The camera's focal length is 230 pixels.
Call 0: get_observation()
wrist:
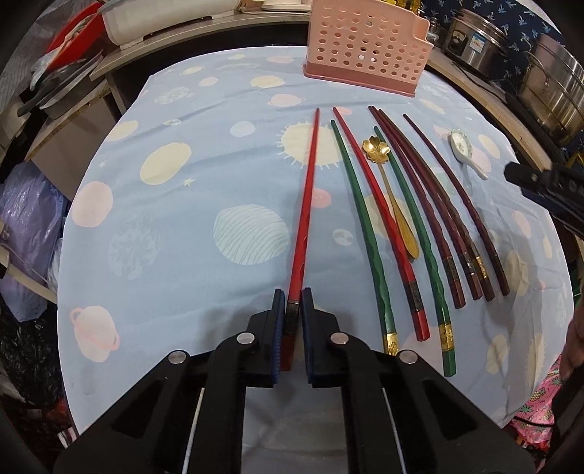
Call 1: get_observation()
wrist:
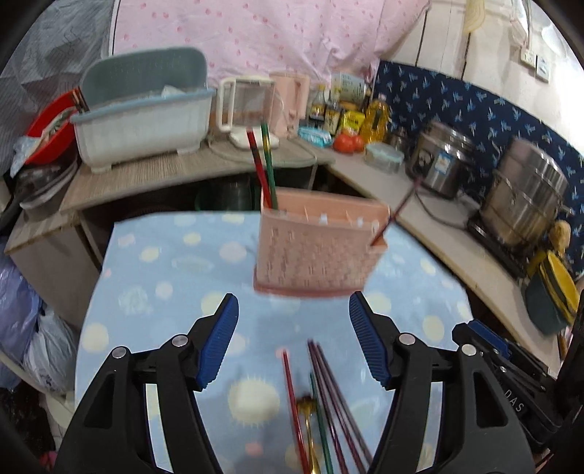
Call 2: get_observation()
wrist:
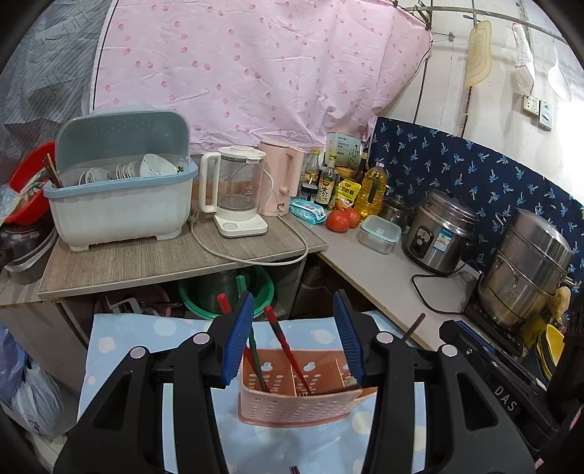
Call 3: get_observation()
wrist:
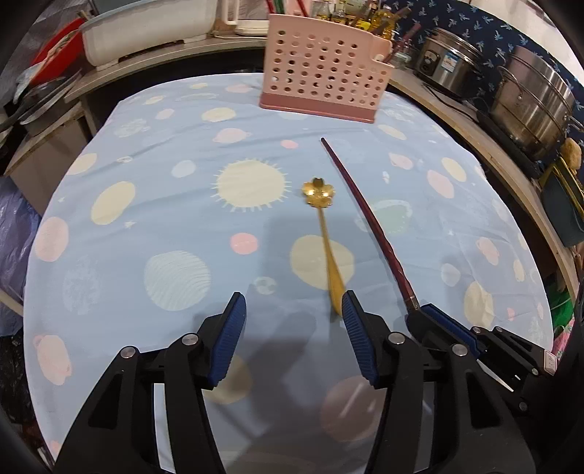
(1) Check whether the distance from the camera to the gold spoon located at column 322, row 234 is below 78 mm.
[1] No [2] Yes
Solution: [1]
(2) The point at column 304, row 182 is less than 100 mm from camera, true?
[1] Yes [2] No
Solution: [2]
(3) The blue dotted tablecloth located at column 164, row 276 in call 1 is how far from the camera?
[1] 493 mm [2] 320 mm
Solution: [2]
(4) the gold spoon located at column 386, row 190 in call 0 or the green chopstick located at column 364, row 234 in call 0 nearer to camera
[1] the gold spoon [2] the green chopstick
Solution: [2]
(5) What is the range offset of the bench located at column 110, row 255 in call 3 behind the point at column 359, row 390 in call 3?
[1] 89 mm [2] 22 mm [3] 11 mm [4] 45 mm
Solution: [2]
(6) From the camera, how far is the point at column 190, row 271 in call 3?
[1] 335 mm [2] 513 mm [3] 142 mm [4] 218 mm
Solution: [3]
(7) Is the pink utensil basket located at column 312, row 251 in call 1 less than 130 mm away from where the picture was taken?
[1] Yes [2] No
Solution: [2]
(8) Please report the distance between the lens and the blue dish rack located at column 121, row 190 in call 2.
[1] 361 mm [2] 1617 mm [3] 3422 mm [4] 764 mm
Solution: [1]
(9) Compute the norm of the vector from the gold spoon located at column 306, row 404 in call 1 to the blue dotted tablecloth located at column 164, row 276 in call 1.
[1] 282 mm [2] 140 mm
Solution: [1]
